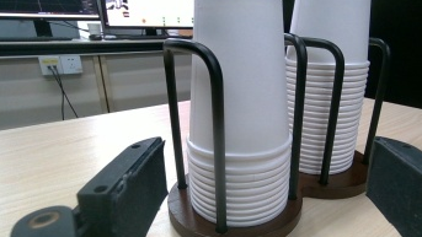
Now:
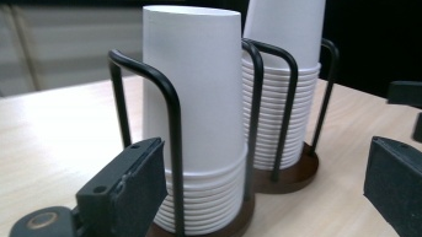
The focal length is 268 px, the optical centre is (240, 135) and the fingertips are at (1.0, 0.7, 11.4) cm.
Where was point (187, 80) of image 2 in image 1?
[230, 55]
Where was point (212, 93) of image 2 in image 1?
[254, 71]
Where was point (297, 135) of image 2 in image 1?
[347, 136]
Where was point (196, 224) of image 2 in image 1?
[238, 213]
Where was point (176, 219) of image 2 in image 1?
[217, 206]
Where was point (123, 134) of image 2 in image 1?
[173, 135]
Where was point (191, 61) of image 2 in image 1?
[234, 39]
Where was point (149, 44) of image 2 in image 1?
[198, 29]
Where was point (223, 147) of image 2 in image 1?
[267, 129]
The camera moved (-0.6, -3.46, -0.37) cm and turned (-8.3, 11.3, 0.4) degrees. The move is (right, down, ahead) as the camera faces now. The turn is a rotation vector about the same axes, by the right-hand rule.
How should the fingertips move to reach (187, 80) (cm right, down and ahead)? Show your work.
In image 1: (230, 55)
Lens distortion: small
With the camera's turn undone = (230, 55) rotated by (8.3, -11.3, -0.4) degrees = (173, 8)
Shift in y = 8 - 80 = -72 px
Pixels from centre = 8 - 135 = -127 px
Depth = (focal length * move down - pixels from centre * move ahead) / shift = (268 * (-3.46) - (-127) * (-0.37)) / (-72) = (-927.28 - 46.99) / (-72) = -974.27 / (-72) = 13.5 cm
Right of the camera = (x - centre x) * depth / focal length = (187 - 240) * 13.5 / 268 = -2.7 cm
Down from the camera = (y - centre y) * depth / focal length = (80 - 135) * 13.5 / 268 = -2.8 cm
Offset = (right, down, depth) - fingertips = (-2.7, -2.8, 13.5) - (1.0, 0.7, 11.4) = (-3.7, -3.5, 2.1) cm
Between the fingers? no
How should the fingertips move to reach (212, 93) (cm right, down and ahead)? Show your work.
In image 1: (254, 71)
Lens distortion: small
With the camera's turn undone = (254, 71) rotated by (8.3, -11.3, -0.4) degrees = (200, 27)
Shift in y = 27 - 93 = -66 px
Pixels from centre = 27 - 135 = -108 px
Depth = (focal length * move down - pixels from centre * move ahead) / shift = (268 * (-3.46) - (-108) * (-0.37)) / (-66) = (-927.28 - 39.96) / (-66) = -967.24 / (-66) = 14.7 cm
Right of the camera = (x - centre x) * depth / focal length = (212 - 240) * 14.7 / 268 = -1.5 cm
Down from the camera = (y - centre y) * depth / focal length = (93 - 135) * 14.7 / 268 = -2.3 cm
Offset = (right, down, depth) - fingertips = (-1.5, -2.3, 14.7) - (1.0, 0.7, 11.4) = (-2.5, -3.0, 3.3) cm
Between the fingers? no
